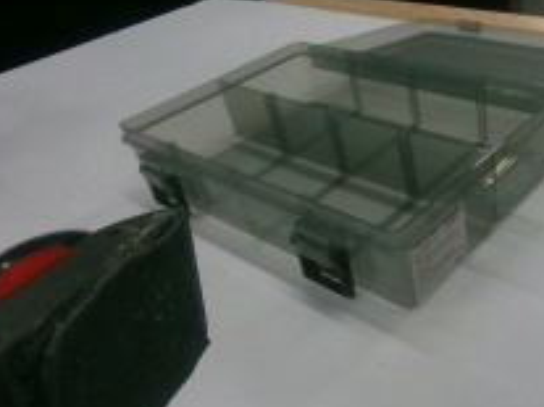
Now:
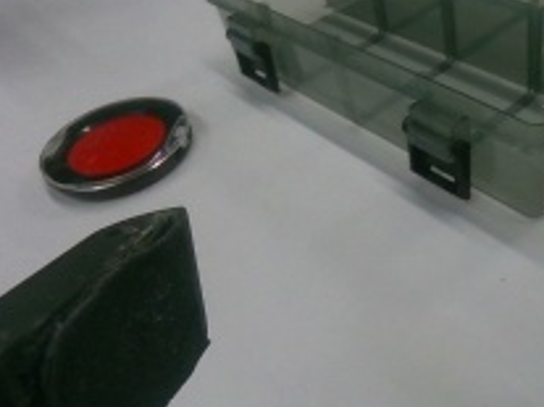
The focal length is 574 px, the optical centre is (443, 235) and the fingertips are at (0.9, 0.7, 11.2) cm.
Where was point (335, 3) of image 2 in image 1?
[243, 132]
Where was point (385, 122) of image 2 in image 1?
[283, 235]
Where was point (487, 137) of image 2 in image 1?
[364, 243]
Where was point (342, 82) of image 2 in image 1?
[243, 205]
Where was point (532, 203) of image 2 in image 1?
[406, 296]
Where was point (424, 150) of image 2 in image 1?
[311, 259]
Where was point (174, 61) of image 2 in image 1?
[93, 193]
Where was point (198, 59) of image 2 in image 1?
[115, 190]
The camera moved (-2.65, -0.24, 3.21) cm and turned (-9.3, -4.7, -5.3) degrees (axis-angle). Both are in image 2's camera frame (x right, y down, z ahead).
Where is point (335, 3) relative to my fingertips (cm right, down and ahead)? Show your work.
Match in image 1: (243, 132)
Lens distortion: small
Corrected for the turn = (243, 132) rotated by (9.3, 4.7, 5.3) degrees = (301, 19)
Parallax in x = 301 - 335 = -34 px
Pixels from centre = 301 - 443 = -142 px
Depth = (focal length * move right - pixels from centre * move ahead) / parallax = (574 * (-2.65) - (-142) * 3.21) / (-34) = (-1521.1 - (-455.82)) / (-34) = -1065.28 / (-34) = 31.3 cm
Right of the camera = (x - centre x) * depth / focal length = (335 - 443) * 31.3 / 574 = -5.9 cm
Down from the camera = (y - centre y) * depth / focal length = (3 - 235) * 31.3 / 574 = -12.7 cm
From the fingertips = (right, down, depth) - fingertips = (-5.9, -12.7, 31.3) - (0.9, 0.7, 11.2) = (-6.8, -13.4, 20.1) cm
Between the fingers? no
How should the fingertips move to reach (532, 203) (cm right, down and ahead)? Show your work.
Match in image 1: (406, 296)
Lens distortion: small
Corrected for the turn = (406, 296) rotated by (9.3, 4.7, 5.3) degrees = (452, 201)
Parallax in x = 452 - 532 = -80 px
Pixels from centre = 452 - 443 = 9 px
Depth = (focal length * move right - pixels from centre * move ahead) / parallax = (574 * (-2.65) - 9 * 3.21) / (-80) = (-1521.1 - 28.89) / (-80) = -1549.99 / (-80) = 19.4 cm
Right of the camera = (x - centre x) * depth / focal length = (532 - 443) * 19.4 / 574 = 3.0 cm
Down from the camera = (y - centre y) * depth / focal length = (203 - 235) * 19.4 / 574 = -1.1 cm
From the fingertips = (right, down, depth) - fingertips = (3.0, -1.1, 19.4) - (0.9, 0.7, 11.2) = (2.1, -1.8, 8.2) cm
Between the fingers? no
